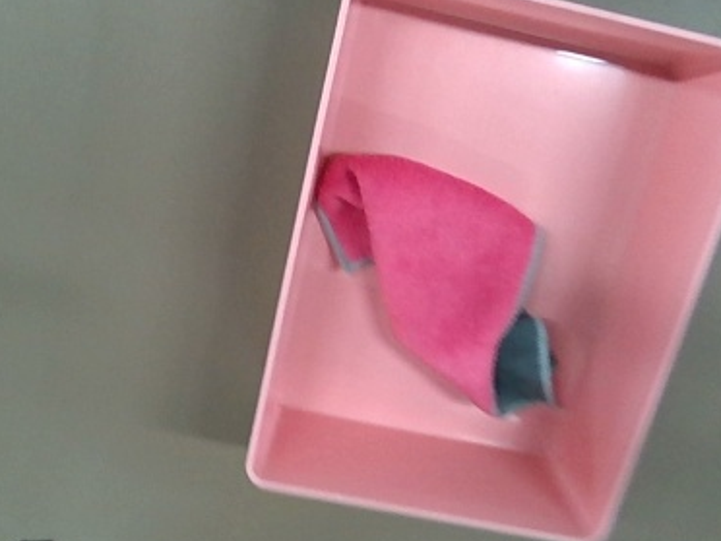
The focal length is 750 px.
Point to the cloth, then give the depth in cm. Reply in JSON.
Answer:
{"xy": [437, 286], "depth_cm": 51.0}

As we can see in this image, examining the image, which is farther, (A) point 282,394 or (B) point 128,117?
(A) point 282,394

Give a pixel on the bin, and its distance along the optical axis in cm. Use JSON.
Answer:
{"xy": [675, 222], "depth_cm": 48.3}

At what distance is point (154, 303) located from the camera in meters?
0.543

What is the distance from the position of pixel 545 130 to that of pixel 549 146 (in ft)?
0.037

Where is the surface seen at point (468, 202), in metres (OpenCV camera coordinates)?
(0.072, -0.045, 0.506)

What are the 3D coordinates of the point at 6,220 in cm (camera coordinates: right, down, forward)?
(-25.0, -3.6, 52.2)

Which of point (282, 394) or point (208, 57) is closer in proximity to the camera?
point (208, 57)

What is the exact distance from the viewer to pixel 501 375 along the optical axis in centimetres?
54.3

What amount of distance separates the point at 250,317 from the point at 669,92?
33.0 centimetres

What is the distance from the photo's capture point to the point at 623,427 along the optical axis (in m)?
0.498

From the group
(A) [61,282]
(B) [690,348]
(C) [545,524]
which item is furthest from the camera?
(B) [690,348]

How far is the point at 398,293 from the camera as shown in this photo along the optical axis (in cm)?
51.2

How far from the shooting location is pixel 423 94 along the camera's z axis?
20.11 inches

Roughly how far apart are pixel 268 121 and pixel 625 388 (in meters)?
0.300

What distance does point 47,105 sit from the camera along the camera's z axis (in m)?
0.502

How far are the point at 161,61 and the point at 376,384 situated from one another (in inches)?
10.90

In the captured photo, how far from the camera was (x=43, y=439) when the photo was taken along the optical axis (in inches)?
22.39

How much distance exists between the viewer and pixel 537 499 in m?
0.526
